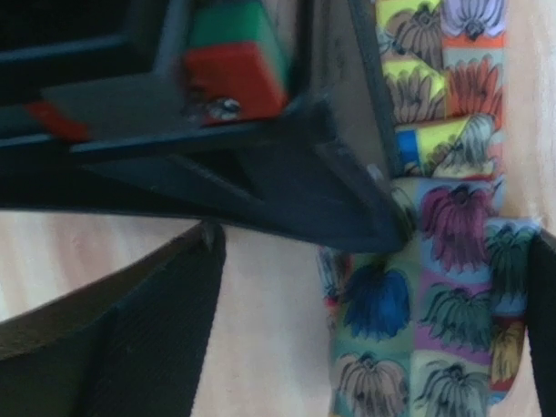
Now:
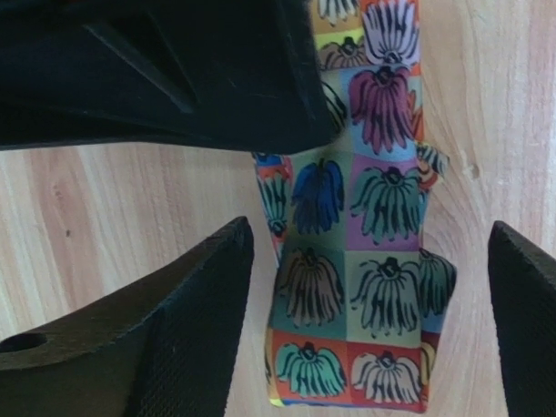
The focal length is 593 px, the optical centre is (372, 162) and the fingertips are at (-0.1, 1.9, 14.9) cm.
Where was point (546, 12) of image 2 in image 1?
out of view
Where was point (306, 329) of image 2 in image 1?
out of view
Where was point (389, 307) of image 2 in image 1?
[454, 409]
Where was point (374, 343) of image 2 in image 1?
out of view
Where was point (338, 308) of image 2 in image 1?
[401, 407]
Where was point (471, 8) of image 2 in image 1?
[550, 44]
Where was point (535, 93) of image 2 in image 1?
out of view
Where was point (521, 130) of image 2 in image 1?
out of view
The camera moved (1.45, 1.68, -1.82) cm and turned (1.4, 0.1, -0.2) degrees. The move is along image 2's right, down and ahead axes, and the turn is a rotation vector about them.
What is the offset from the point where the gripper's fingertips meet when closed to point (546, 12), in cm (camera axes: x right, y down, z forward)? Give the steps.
Match in image 1: out of view, so can't triangulate
Estimated depth ≈ 15.4 cm
Right of the camera = (x - centre x) * depth / focal length = (546 - 372) * 15.4 / 593 = 4.5 cm
Down from the camera = (y - centre y) * depth / focal length = (12 - 162) * 15.4 / 593 = -3.9 cm
Offset = (right, down, depth) - fingertips = (4.5, -3.9, 15.4) - (-0.1, 1.9, 14.9) = (4.6, -5.8, 0.5) cm
Between the fingers? no
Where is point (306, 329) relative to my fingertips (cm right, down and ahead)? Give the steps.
Match in image 1: out of view, so can't triangulate
Estimated depth ≈ 13.4 cm
Right of the camera = (x - centre x) * depth / focal length = (306 - 372) * 13.4 / 593 = -1.5 cm
Down from the camera = (y - centre y) * depth / focal length = (329 - 162) * 13.4 / 593 = 3.8 cm
Offset = (right, down, depth) - fingertips = (-1.5, 3.8, 13.4) - (-0.1, 1.9, 14.9) = (-1.4, 1.9, -1.5) cm
Between the fingers? yes
